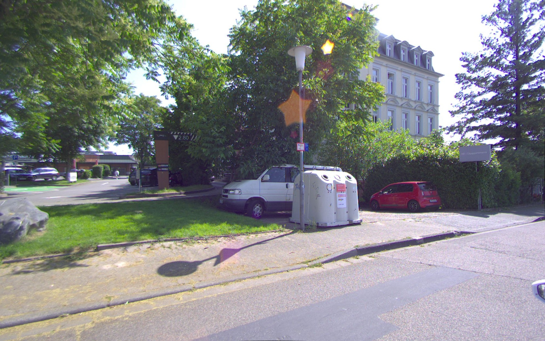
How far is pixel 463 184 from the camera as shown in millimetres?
13455

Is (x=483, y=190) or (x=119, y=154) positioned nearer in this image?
(x=483, y=190)

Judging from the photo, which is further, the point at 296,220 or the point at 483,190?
the point at 483,190

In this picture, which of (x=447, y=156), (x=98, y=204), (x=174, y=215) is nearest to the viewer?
(x=174, y=215)

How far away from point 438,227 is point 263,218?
4798mm

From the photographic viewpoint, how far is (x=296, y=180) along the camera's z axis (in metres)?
8.45

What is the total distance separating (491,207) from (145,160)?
62.7m

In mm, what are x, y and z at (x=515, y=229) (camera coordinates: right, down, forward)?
(7108, 1598, 8228)

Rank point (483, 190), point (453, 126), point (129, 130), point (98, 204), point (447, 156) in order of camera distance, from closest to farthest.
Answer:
point (98, 204), point (483, 190), point (447, 156), point (453, 126), point (129, 130)

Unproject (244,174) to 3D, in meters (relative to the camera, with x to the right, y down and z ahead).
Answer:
(-1.02, 0.07, 9.53)

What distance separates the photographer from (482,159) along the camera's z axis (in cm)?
1320

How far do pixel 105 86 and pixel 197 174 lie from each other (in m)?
13.7

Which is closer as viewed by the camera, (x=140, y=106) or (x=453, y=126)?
(x=453, y=126)

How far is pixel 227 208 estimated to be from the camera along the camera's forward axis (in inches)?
381

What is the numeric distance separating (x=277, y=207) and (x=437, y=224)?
194 inches

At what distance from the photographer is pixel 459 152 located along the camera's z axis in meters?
13.6

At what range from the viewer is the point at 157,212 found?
7.46 m

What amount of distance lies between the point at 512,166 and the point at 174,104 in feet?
73.9

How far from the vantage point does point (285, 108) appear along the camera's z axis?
31.4ft

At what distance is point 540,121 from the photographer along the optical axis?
63.5 feet

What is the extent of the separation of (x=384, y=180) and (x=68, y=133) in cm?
3136

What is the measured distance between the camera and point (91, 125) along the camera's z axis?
30.8m

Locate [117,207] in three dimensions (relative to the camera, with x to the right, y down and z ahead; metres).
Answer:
(-4.38, 0.92, 7.77)
